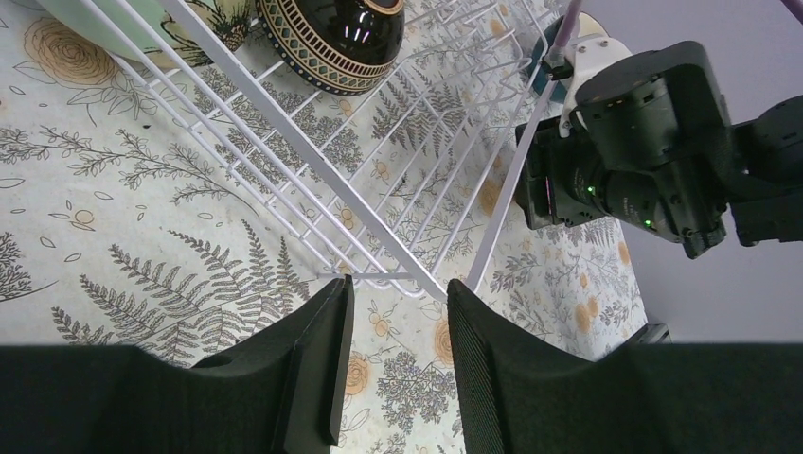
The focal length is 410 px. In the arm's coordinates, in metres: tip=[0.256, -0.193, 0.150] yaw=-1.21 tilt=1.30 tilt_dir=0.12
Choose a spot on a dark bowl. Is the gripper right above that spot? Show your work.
Dark bowl: at (335, 37)
Going straight down, the gripper lands at: (247, 318)
Error right in the image ≈ 0.008 m
Error up in the image ≈ 0.174 m
Image right, in the arm's axes = (cos(yaw), sin(yaw)) = (cos(-1.21), sin(-1.21)) = (0.353, -0.936)
Image up, in the arm's axes = (-sin(yaw), cos(yaw)) = (0.936, 0.353)
Move = error right * image right + error up * image up = 0.008 * (0.353, -0.936) + 0.174 * (0.936, 0.353) = (0.166, 0.054) m
New position = tip + move = (0.256, -0.193) + (0.166, 0.054) = (0.422, -0.139) m
Length of the move = sqrt(0.166^2 + 0.054^2) = 0.175 m
Lined up (within 0.02 m)? 0.175 >= 0.02, so no
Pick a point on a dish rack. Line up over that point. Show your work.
Dish rack: at (461, 130)
Going straight down, the gripper lands at: (247, 318)
Error right in the image ≈ 0.200 m
Error up in the image ≈ 0.216 m
Image right, in the arm's axes = (cos(yaw), sin(yaw)) = (cos(-1.21), sin(-1.21)) = (0.353, -0.936)
Image up, in the arm's axes = (-sin(yaw), cos(yaw)) = (0.936, 0.353)
Move = error right * image right + error up * image up = 0.200 * (0.353, -0.936) + 0.216 * (0.936, 0.353) = (0.273, -0.111) m
New position = tip + move = (0.256, -0.193) + (0.273, -0.111) = (0.529, -0.304) m
Length of the move = sqrt(0.273^2 + (-0.111)^2) = 0.295 m
Already lined up (within 0.02 m)? 0.295 >= 0.02, so no
